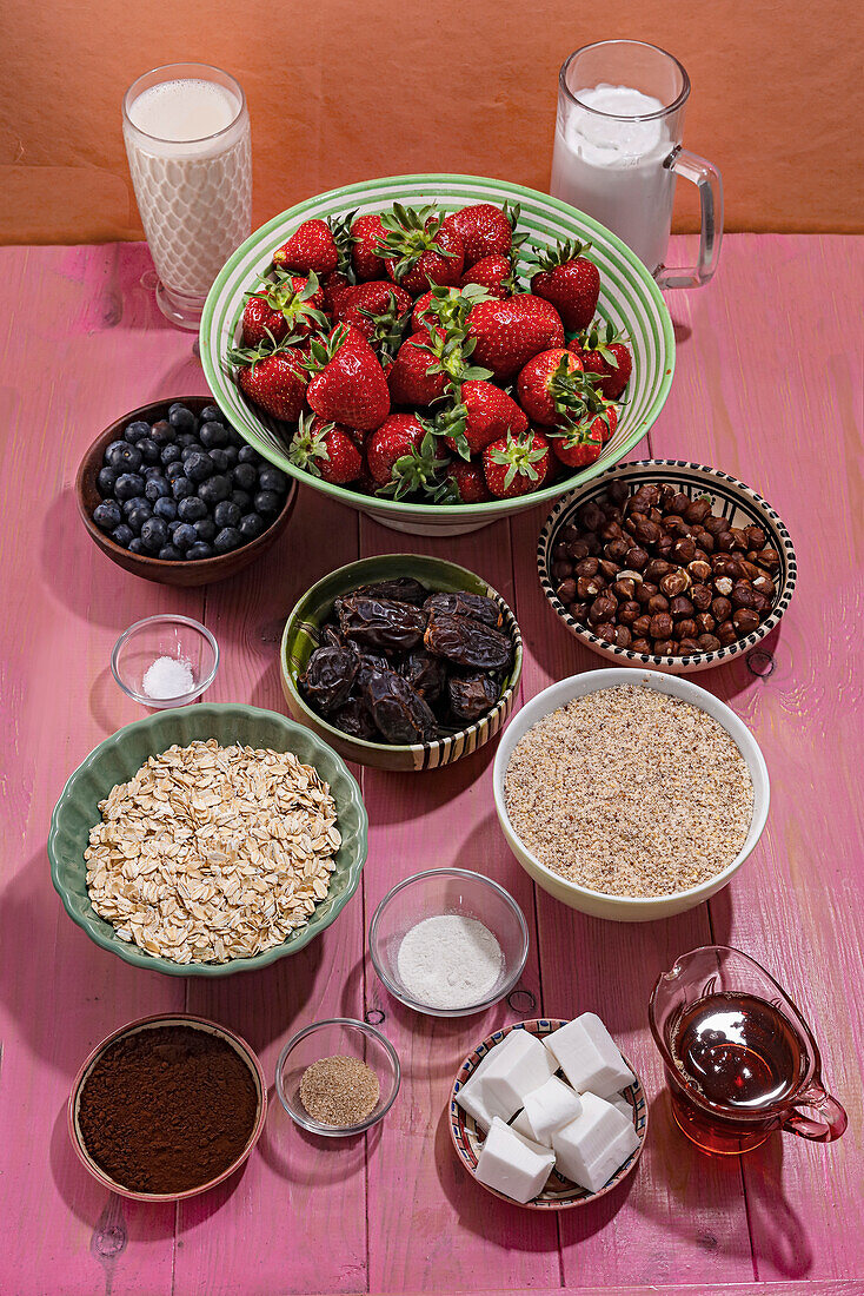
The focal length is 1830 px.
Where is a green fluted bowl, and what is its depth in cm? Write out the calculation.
Position in the image: (185, 731)
Edges: (48, 838), (361, 801)
Apparent size = sqrt((361 - 48)**2 + (838 - 801)**2) = 315 px
Physical size ~ 15.3 cm
Distance = focal length * physical size / apparent size = 1830 * 15.3 / 315 = 88.9 cm
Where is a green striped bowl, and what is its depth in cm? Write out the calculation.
Position in the image: (450, 194)
Edges: (201, 335), (671, 331)
Apparent size = sqrt((671 - 201)**2 + (335 - 331)**2) = 470 px
Physical size ~ 25.8 cm
Distance = focal length * physical size / apparent size = 1830 * 25.8 / 470 = 100.5 cm
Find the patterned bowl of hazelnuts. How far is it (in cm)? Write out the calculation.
Position in the image: (668, 566)
Edges: (538, 553), (795, 579)
Apparent size = sqrt((795 - 538)**2 + (579 - 553)**2) = 258 px
Physical size ~ 13.8 cm
Distance = focal length * physical size / apparent size = 1830 * 13.8 / 258 = 97.9 cm
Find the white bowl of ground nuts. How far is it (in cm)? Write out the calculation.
Position in the image: (631, 792)
Edges: (497, 766), (765, 818)
Apparent size = sqrt((765 - 497)**2 + (818 - 766)**2) = 273 px
Physical size ~ 13.5 cm
Distance = focal length * physical size / apparent size = 1830 * 13.5 / 273 = 90.5 cm
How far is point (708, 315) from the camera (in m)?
1.131
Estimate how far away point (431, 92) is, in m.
1.167
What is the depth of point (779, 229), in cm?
118.1
